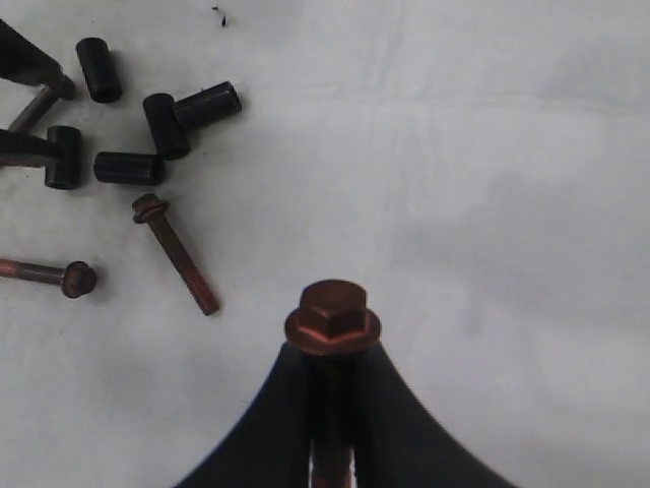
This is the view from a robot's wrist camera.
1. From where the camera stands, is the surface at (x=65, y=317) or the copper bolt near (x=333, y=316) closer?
the copper bolt near (x=333, y=316)
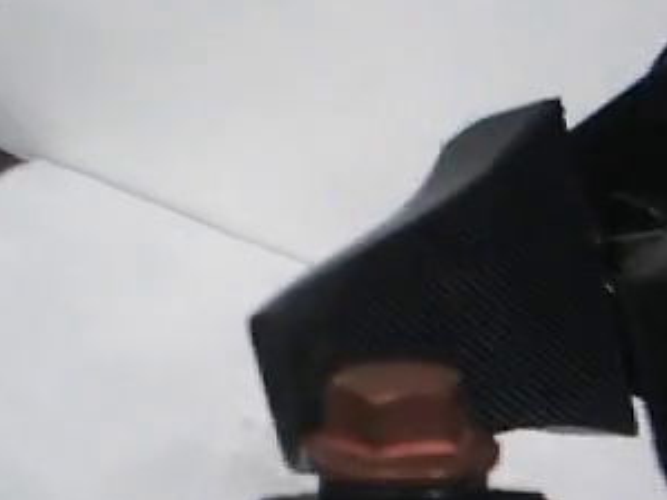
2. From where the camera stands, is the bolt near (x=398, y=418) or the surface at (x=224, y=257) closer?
the bolt near (x=398, y=418)
